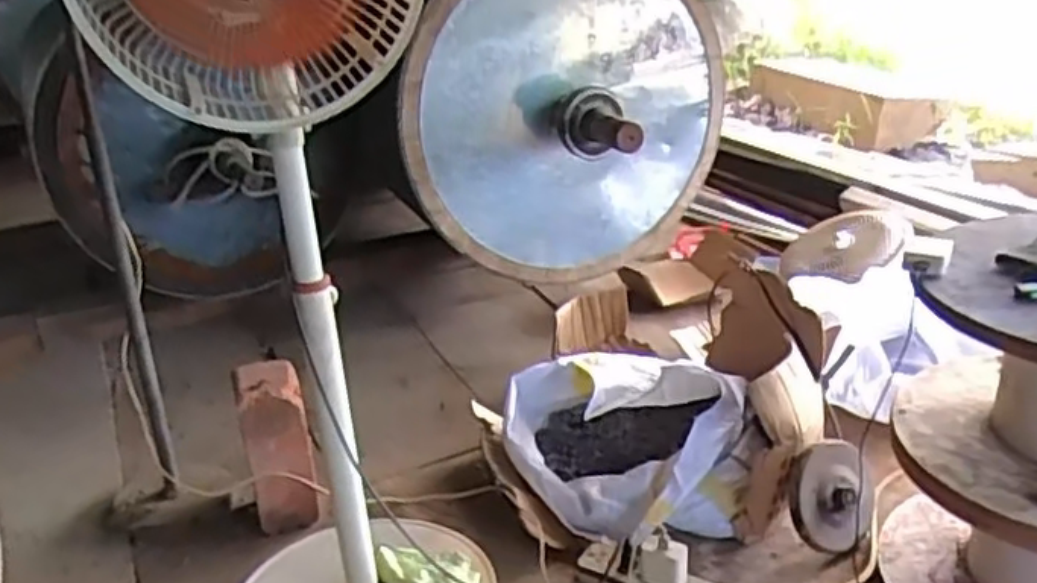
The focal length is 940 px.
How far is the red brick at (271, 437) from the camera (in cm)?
135.0
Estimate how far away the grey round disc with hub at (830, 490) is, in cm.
128.3
